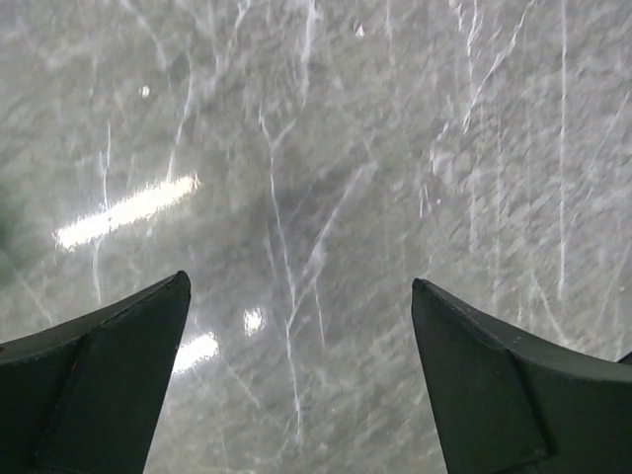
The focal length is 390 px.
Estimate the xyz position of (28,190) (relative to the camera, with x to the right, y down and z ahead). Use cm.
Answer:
(-20.0, -3.5, 26.7)

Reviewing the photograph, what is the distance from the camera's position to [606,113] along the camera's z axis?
38.9 centimetres

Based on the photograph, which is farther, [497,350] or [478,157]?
[478,157]

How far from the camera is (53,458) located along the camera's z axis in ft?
0.25

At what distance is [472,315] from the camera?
104 mm

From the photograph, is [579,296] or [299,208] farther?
[579,296]

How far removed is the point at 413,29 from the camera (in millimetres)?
329

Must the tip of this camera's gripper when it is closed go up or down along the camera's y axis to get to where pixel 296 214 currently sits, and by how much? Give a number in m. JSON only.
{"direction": "up", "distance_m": 0.038}

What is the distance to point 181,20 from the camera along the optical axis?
283 mm

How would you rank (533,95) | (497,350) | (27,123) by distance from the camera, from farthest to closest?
(533,95)
(27,123)
(497,350)

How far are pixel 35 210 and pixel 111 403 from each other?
23.6 cm

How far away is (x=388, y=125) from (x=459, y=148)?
7.3 centimetres

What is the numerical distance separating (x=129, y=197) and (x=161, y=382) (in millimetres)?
197

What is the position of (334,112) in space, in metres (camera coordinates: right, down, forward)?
(0.016, -0.105, 0.318)

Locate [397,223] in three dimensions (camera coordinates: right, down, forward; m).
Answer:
(0.073, -0.014, 0.340)

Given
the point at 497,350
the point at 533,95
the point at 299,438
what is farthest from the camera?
the point at 533,95

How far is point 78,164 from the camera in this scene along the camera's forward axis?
0.897 feet

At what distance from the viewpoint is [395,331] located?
348mm

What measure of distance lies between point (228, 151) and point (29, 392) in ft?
0.82

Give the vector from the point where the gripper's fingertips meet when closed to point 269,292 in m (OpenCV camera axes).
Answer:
(-0.031, 0.026, 0.167)

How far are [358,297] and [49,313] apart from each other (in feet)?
0.78

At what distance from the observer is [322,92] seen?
31.4 cm

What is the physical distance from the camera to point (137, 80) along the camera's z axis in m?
0.28

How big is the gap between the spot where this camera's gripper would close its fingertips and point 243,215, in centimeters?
16.9

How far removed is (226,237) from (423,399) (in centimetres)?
23.6

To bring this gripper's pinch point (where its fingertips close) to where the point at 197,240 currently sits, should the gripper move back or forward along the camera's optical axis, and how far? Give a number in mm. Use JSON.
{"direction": "forward", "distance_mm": 149}

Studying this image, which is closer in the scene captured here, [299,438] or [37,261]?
[37,261]
